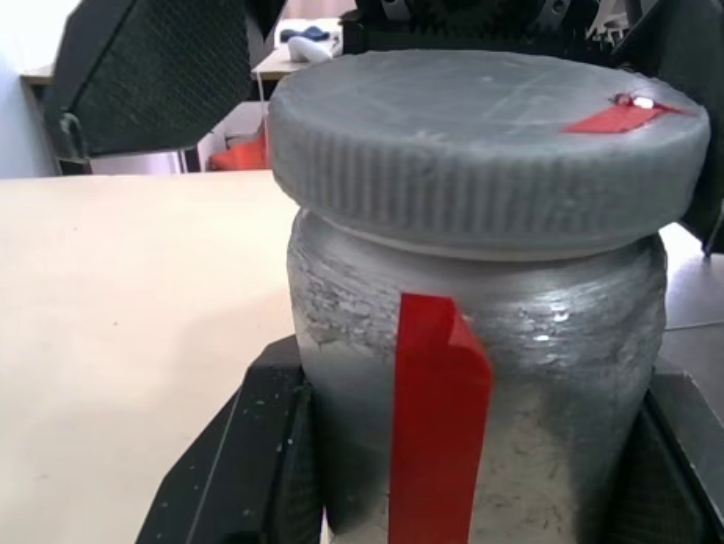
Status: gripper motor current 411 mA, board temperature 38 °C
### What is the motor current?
411 mA

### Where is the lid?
The lid is on top of the jar.

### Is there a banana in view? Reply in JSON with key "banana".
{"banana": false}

### need distance the red label strip located at (436, 482) to pixel (552, 101)
Measure in m. Roughly is fine. Reply in plain English.
The distance separating the red label strip located at (436, 482) and pixel (552, 101) is roughly 0.04 m.

### If you measured straight from the lid located at (486, 143) to the jar located at (456, 449) with a ruler, what would you get (m)? Roughly is fine. Reply in plain English.
Measured point to point, the lid located at (486, 143) and the jar located at (456, 449) are 0.03 m apart.

### Give me the depth of the lid located at (486, 143). Measure in m. Roughly is fine. Reply in plain English.
In camera coordinates, the lid located at (486, 143) has a depth of 0.05 m.

### Camera-to-jar located at (456, 449) range (m)? Roughly is fine. Reply in plain English.
Relative to the camera, the jar located at (456, 449) sits at a depth of 0.06 m.

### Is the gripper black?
Yes, it's black.

